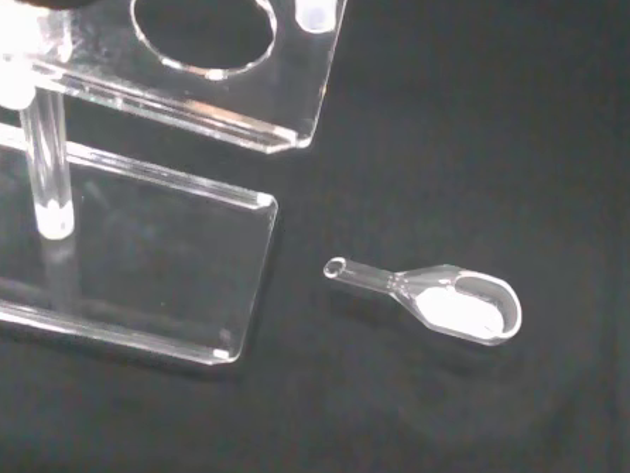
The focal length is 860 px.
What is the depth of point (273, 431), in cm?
40.5
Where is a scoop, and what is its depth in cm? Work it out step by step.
Location: (434, 297)
Edges: (325, 267), (522, 319)
Apparent size = √((522 − 325)² + (319 − 267)²) = 204 px
Physical size ≈ 10.8 cm
Distance from the camera = focal length × physical size / apparent size = 860 × 10.8 / 204 = 45.5 cm
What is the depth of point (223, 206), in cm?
45.2
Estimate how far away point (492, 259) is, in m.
0.485
